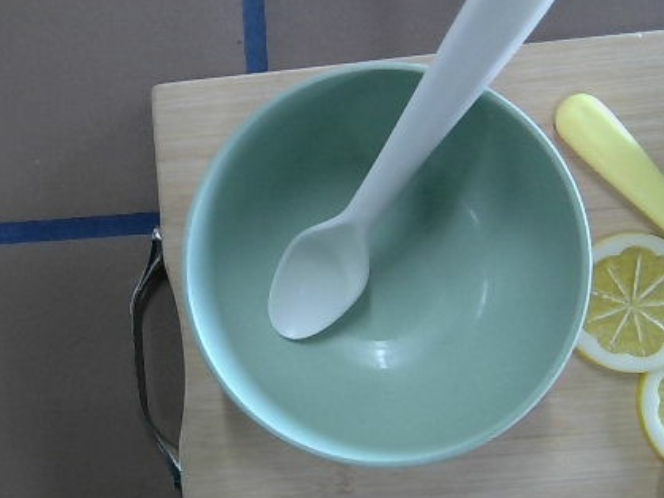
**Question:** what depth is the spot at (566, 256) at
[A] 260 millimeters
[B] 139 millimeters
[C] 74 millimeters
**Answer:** A

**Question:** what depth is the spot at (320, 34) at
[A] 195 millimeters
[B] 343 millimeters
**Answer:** B

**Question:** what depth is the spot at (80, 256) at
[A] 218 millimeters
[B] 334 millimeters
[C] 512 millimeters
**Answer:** B

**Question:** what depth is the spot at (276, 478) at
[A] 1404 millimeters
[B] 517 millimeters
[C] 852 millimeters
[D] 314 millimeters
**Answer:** D

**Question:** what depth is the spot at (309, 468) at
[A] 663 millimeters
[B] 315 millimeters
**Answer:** B

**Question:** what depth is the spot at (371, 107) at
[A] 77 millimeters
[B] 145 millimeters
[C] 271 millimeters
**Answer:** C

